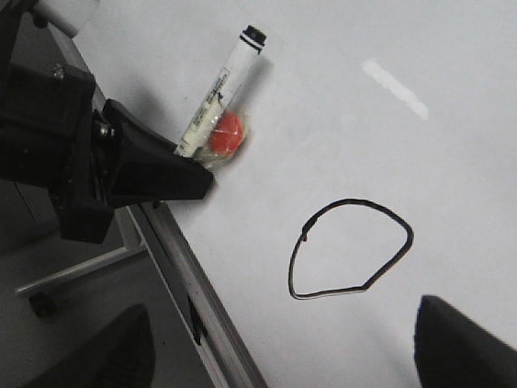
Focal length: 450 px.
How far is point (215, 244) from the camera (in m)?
0.314
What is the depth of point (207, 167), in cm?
31.6
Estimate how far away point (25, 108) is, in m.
0.229
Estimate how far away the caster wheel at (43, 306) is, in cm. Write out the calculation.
Physical span ≈ 7.2 cm
Opposite edges: (37, 294), (49, 317)
Span in pixels = sqrt((49 - 37)^2 + (317 - 294)^2) = 26 px
Distance = focal length * physical span / span in pixels = 450 * 7.2 / 26 = 124.6 cm
